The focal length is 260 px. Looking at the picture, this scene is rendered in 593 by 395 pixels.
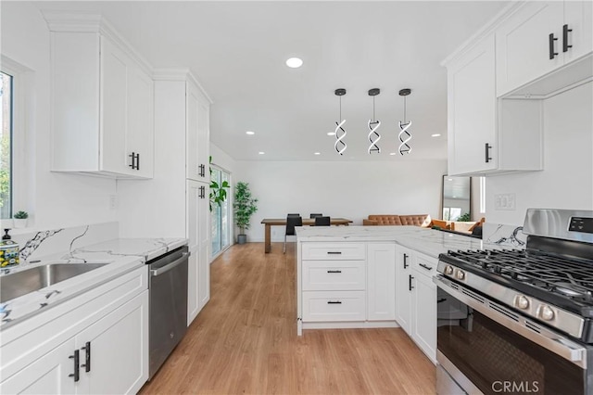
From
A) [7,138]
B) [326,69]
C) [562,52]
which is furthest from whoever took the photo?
[326,69]

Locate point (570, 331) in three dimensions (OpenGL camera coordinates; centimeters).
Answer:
(90, -44, -86)

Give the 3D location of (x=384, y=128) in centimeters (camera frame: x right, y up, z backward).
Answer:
(156, 123, -465)

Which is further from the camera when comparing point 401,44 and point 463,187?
point 463,187

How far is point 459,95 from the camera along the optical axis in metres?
2.10

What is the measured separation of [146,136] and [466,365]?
9.34ft

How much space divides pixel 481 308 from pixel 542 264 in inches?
16.0

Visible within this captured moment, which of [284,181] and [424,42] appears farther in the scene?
[284,181]

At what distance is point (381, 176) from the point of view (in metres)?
8.38

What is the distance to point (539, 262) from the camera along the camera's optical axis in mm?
1356

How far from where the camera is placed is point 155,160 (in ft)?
8.11

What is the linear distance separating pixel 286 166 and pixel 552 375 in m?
7.53

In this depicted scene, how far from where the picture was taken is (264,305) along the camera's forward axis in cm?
318

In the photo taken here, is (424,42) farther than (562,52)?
Yes

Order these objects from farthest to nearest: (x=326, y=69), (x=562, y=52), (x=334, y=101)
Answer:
(x=334, y=101)
(x=326, y=69)
(x=562, y=52)

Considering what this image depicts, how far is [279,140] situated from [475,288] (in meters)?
4.61

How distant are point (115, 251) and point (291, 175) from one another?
6.54 metres

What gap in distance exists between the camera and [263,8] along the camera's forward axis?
1.65 m

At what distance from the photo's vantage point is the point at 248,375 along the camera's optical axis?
6.16 ft

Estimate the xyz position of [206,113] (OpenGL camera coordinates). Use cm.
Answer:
(-105, 98, -305)

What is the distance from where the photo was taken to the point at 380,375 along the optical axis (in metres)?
1.88

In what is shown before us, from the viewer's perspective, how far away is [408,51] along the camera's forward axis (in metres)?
2.16

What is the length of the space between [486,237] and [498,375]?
1.27 metres
